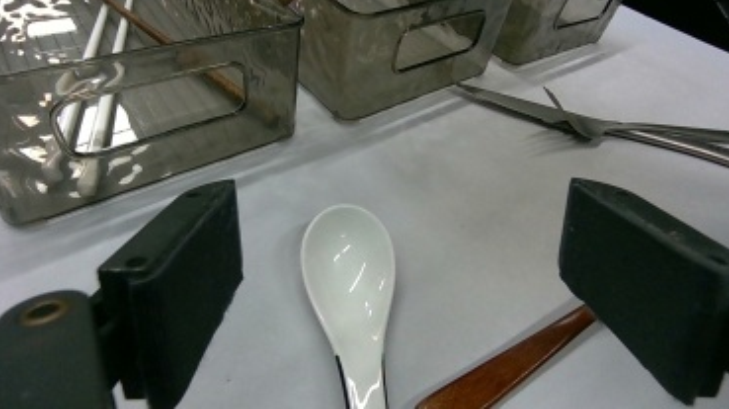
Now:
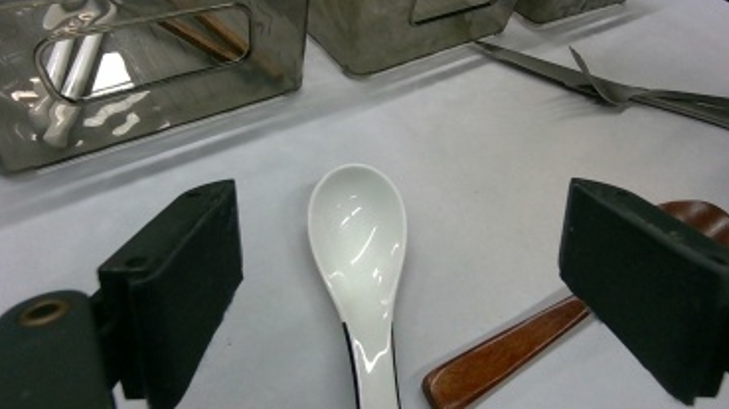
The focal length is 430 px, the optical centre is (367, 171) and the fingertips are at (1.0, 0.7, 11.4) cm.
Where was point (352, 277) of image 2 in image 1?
[344, 312]
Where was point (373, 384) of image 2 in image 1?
out of view
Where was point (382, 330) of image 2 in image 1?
[373, 362]
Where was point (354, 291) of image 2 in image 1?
[346, 325]
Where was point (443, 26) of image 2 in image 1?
[426, 72]
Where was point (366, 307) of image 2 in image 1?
[358, 340]
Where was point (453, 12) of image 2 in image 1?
[434, 59]
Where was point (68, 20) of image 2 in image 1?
[81, 85]
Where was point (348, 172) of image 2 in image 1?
[338, 213]
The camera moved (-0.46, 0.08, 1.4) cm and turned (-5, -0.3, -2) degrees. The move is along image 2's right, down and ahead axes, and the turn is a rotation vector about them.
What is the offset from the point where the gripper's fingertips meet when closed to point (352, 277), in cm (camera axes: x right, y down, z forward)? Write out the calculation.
In image 1: (344, 312)
Lens distortion: small
With the camera's turn undone = (344, 312) rotated by (5, 0.3, 2) degrees = (343, 271)
Shift in x = 343 - 352 = -9 px, too small to triangulate
Depth by eye ≈ 16.9 cm
Right of the camera = (x - centre x) × depth / focal length = (352 - 367) × 16.9 / 430 = -0.6 cm
Down from the camera = (y - centre y) × depth / focal length = (277 - 171) × 16.9 / 430 = 4.2 cm
From the fingertips = (right, down, depth) - fingertips = (-0.6, 4.2, 16.9) - (1.0, 0.7, 11.4) = (-1.6, 3.5, 5.5) cm
Is that point where the fingertips would close? no
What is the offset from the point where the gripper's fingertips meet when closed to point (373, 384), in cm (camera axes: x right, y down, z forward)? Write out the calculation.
In image 1: out of view, so can't triangulate
Depth by eye ≈ 14.4 cm
Right of the camera = (x - centre x) × depth / focal length = (373 - 367) × 14.4 / 430 = 0.2 cm
Down from the camera = (y - centre y) × depth / focal length = (384 - 171) × 14.4 / 430 = 7.1 cm
From the fingertips = (right, down, depth) - fingertips = (0.2, 7.1, 14.4) - (1.0, 0.7, 11.4) = (-0.8, 6.4, 3.0) cm
Is that point where the fingertips would close? no
